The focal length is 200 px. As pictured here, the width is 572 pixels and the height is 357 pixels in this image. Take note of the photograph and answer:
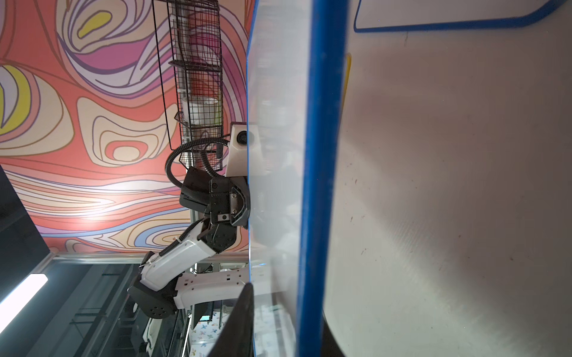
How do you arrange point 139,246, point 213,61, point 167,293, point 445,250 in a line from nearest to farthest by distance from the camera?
1. point 445,250
2. point 167,293
3. point 213,61
4. point 139,246

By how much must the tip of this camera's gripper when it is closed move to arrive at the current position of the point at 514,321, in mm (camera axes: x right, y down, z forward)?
(174, 47, 51)

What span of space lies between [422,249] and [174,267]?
0.44 m

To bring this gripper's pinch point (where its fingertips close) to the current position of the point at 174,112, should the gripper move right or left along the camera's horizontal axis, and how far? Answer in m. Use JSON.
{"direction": "left", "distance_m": 0.305}

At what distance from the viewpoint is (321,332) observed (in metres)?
0.06

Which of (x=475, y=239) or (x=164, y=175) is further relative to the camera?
(x=164, y=175)

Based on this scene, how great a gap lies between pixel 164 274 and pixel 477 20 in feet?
1.92

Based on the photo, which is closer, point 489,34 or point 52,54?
point 489,34

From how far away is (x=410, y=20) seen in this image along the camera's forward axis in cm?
25.1

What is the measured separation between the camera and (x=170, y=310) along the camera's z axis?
0.45m

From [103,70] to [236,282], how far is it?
62.5 centimetres

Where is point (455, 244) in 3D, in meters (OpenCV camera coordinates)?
(0.169, 0.058, 0.188)

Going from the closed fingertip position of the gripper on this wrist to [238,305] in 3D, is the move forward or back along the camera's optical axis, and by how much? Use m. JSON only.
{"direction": "back", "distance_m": 0.018}

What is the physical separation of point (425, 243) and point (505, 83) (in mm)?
150

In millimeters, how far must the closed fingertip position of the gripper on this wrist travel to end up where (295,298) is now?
39

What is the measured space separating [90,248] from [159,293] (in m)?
0.58

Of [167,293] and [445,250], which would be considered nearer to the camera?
[445,250]

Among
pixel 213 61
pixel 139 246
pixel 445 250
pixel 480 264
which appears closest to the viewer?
pixel 480 264

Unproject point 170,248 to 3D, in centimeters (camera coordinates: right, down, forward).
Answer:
(-22.6, 13.8, 42.6)

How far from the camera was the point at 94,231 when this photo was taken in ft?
2.46

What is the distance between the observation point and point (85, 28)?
49.2 centimetres

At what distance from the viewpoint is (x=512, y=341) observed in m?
0.15

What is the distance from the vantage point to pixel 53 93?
544mm

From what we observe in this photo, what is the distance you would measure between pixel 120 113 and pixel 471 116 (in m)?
0.76

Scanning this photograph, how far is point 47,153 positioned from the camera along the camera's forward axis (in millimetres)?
610

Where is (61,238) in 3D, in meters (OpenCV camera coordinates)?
(-0.802, 0.208, 0.747)

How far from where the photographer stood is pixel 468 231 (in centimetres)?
17.7
